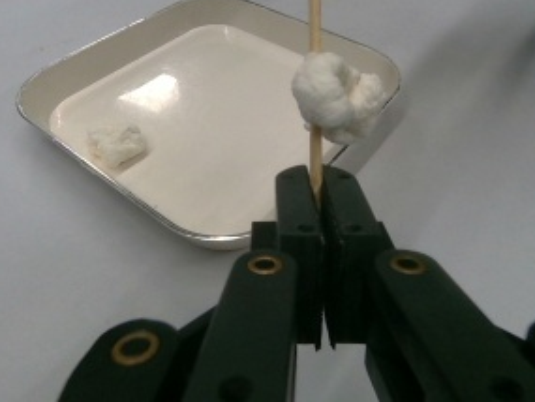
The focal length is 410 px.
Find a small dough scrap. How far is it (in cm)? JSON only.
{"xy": [117, 141], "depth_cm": 17.8}
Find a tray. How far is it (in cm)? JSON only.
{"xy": [186, 74], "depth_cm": 23.2}
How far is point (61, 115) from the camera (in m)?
0.207
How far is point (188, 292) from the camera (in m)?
0.147
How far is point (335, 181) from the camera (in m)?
0.094
